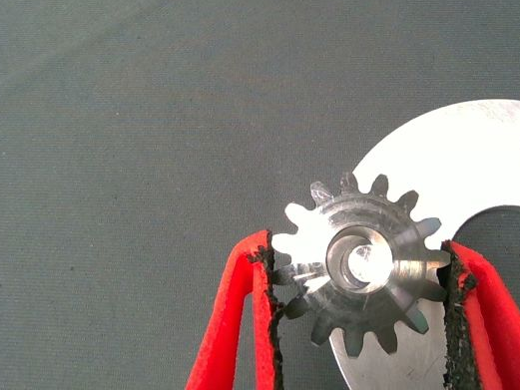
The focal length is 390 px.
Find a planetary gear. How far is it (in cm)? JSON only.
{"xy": [361, 269], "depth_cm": 8.6}
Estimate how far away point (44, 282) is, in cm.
14.6
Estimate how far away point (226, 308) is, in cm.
7.7
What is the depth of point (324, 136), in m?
0.16
